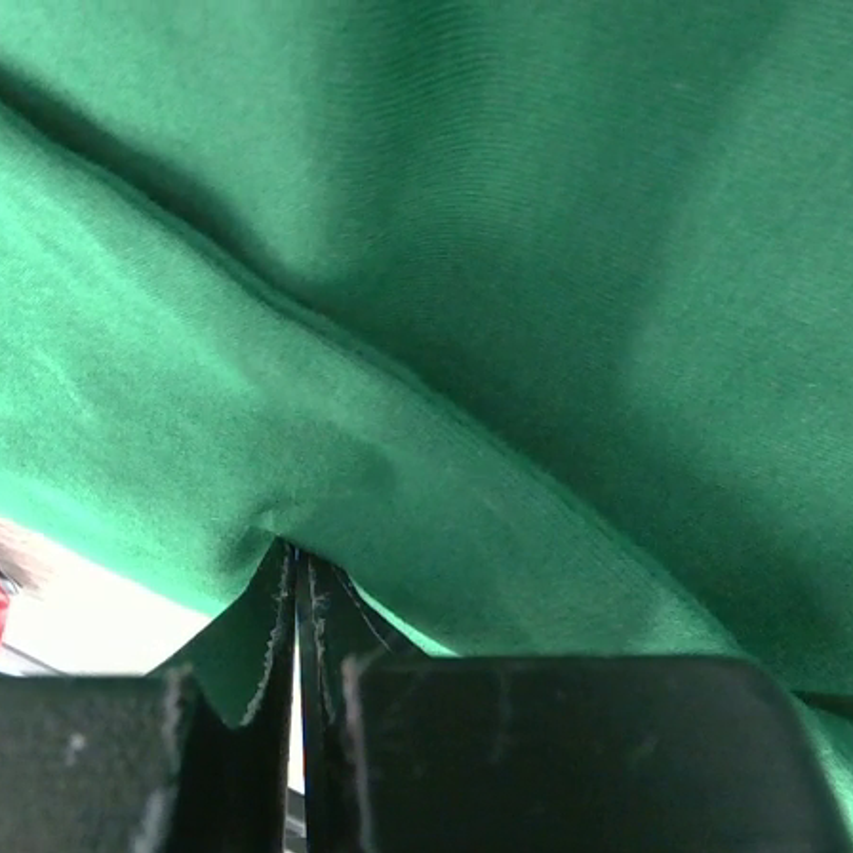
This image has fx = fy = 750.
my fingertips and the green cloth at (337, 343): how far apart?
(1) 0.056 meters
(2) 0.255 meters
(3) 0.120 meters
1
